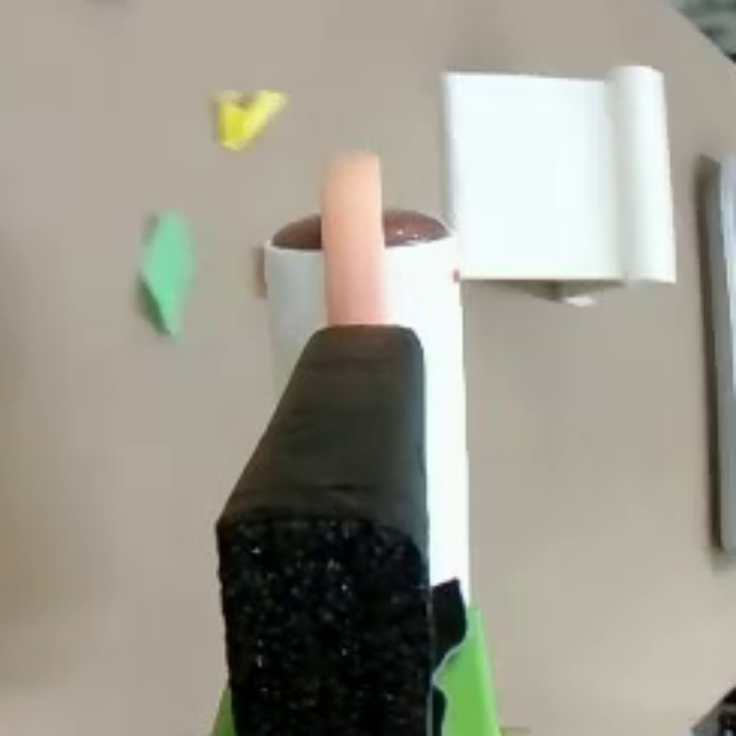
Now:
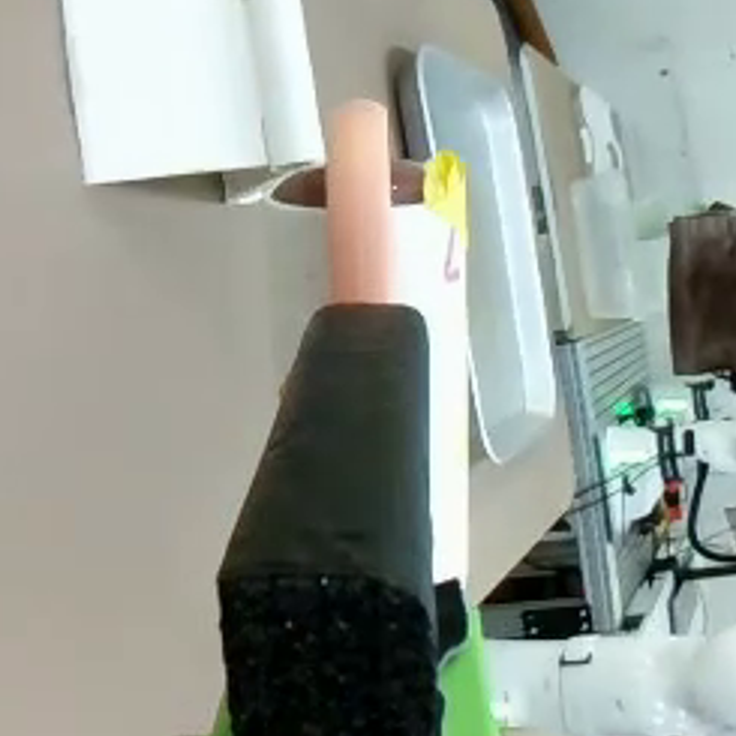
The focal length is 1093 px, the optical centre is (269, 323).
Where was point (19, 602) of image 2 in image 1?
hidden
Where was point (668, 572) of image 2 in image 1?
out of view
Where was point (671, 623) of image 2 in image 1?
out of view
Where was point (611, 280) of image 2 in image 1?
out of view
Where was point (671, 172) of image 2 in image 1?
out of view
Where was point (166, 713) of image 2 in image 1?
out of view
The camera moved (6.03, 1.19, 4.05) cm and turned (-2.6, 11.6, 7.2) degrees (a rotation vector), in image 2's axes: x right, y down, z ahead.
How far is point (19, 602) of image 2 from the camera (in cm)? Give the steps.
In image 1: hidden, so can't triangulate
Depth ≈ 40.7 cm
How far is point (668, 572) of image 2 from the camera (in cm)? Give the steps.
In image 1: out of view, so can't triangulate
Depth ≈ 248.7 cm
